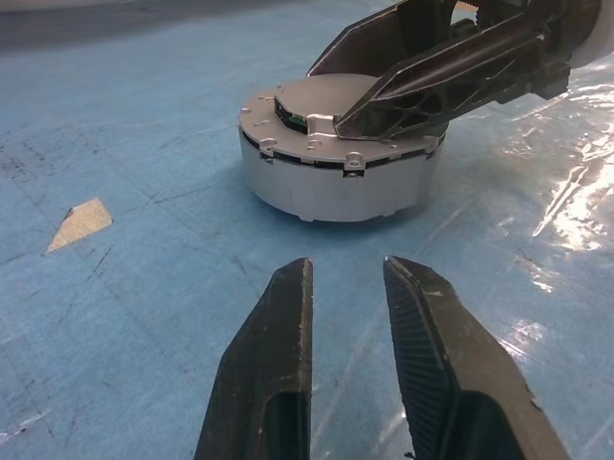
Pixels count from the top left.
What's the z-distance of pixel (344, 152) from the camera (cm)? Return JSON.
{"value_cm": 14.5}
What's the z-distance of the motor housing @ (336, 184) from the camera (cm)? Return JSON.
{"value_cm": 14.9}
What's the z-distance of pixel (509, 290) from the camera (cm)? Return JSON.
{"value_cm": 14.7}
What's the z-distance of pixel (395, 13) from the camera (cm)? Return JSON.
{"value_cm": 18.0}
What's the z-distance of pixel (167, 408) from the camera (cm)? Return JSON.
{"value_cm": 10.9}
